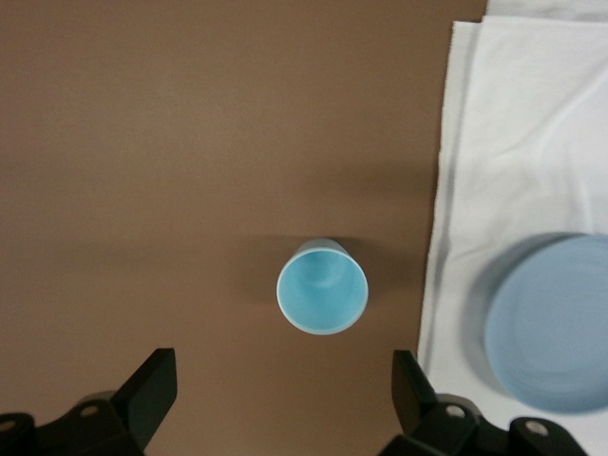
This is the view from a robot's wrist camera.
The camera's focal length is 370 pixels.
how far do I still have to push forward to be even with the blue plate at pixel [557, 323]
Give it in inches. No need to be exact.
9
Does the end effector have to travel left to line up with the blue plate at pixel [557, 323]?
No
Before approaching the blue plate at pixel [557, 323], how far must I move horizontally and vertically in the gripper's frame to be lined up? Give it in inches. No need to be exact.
right: 11, then down: 2
